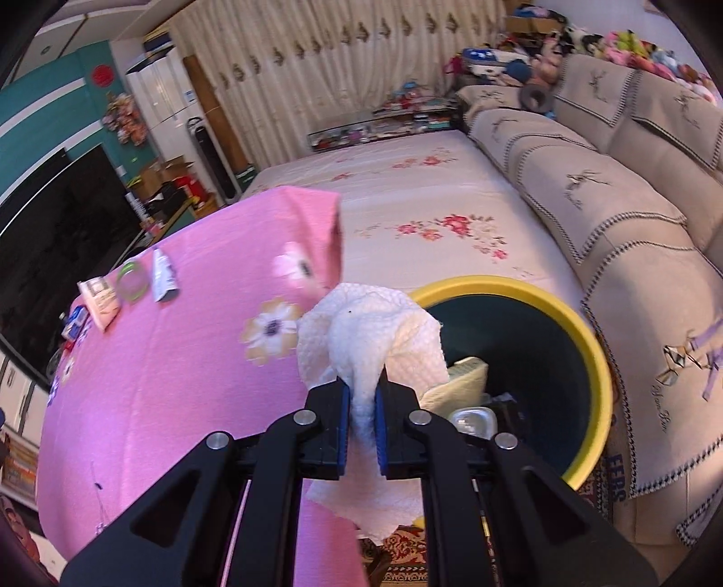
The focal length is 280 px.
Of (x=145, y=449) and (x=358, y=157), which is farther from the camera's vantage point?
(x=358, y=157)

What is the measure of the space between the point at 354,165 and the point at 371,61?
1206 mm

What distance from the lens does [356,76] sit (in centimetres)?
195.7

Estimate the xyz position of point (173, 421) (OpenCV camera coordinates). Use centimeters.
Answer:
(-16.0, 10.8, 18.2)

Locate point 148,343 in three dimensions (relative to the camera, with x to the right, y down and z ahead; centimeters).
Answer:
(-24.6, 5.6, 25.4)

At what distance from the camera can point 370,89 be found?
205.4cm

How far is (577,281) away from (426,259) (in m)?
0.558

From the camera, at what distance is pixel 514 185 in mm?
1094

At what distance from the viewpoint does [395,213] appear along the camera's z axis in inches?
47.83

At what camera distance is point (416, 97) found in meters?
1.951

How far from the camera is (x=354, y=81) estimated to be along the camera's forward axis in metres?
2.002

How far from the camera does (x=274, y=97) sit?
2.037 m

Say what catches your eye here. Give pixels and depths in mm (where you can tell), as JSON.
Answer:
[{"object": "sofa", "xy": [633, 217]}, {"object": "yellow-rimmed bin", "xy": [583, 334], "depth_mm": 184}, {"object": "crumpled white paper towel", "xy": [368, 334], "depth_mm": 108}]

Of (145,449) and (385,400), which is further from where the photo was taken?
(145,449)

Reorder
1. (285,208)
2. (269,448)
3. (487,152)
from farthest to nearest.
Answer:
(487,152)
(285,208)
(269,448)

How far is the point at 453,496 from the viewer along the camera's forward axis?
4.6 centimetres

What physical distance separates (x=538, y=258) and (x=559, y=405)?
81.1 centimetres

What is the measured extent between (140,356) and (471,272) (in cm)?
90.6
